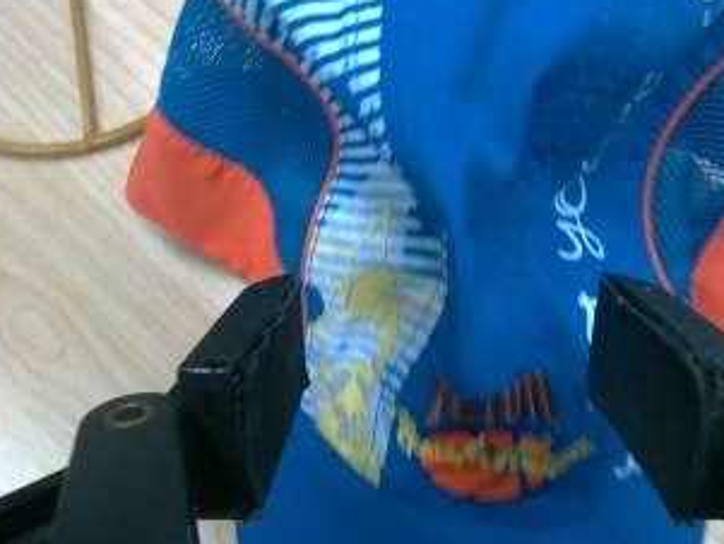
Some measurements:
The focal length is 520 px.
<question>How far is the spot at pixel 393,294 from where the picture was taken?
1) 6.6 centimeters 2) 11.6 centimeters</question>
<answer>2</answer>
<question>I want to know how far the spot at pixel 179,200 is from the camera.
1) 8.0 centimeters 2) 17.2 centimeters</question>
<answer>2</answer>
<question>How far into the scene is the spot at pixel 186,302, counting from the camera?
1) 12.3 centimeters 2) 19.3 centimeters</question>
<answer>2</answer>
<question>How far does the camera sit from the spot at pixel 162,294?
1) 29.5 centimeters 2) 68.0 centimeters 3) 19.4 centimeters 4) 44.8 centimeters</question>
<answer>3</answer>
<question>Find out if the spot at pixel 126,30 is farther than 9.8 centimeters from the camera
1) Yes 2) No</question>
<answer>1</answer>
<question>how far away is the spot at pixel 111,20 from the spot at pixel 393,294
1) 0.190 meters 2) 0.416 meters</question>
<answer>1</answer>
